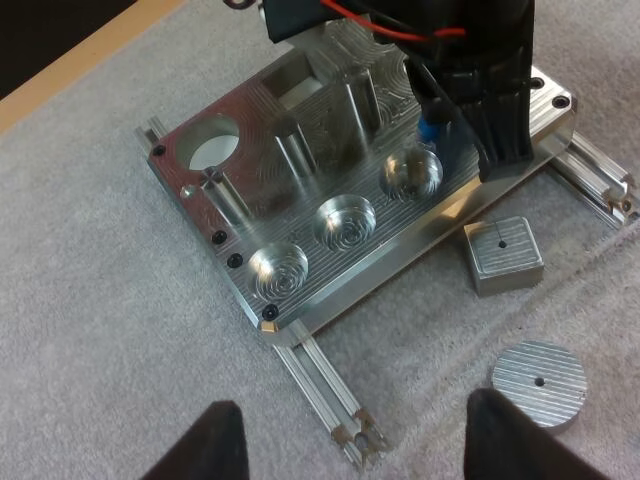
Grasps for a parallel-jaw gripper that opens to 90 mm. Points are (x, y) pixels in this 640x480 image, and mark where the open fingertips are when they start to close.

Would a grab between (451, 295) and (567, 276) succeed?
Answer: Yes

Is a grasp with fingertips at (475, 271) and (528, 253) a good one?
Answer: No

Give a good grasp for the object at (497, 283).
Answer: [[459, 275], [545, 249]]

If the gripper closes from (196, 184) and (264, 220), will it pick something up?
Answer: Yes

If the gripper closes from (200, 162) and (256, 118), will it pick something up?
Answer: No

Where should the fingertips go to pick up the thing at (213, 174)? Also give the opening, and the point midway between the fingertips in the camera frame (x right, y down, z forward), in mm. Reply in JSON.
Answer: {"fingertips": [[204, 220], [253, 186]], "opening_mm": 38, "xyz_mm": [-66, -30, 391]}

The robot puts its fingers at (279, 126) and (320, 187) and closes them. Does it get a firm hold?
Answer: Yes

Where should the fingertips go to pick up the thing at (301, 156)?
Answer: [[272, 168], [325, 143]]

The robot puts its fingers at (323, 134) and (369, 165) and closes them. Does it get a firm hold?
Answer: No

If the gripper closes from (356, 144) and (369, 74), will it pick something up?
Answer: Yes

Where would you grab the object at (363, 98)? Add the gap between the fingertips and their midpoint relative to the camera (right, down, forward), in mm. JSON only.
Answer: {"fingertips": [[335, 118], [393, 100]], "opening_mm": 39, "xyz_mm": [21, -93, 400]}

